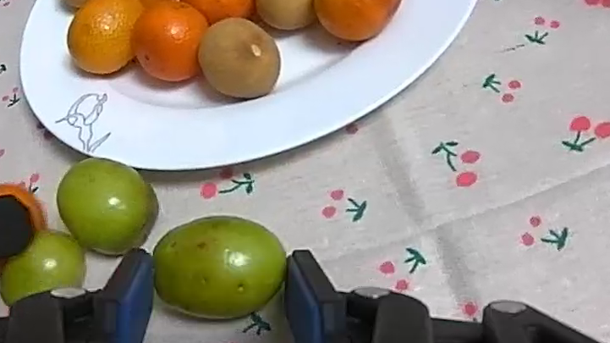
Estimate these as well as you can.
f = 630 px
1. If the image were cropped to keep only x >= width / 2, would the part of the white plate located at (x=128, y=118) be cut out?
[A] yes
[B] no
A
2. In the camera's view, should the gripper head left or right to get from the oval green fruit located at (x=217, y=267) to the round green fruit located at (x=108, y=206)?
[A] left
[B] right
A
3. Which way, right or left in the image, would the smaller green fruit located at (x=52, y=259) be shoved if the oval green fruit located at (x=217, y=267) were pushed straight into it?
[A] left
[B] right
A
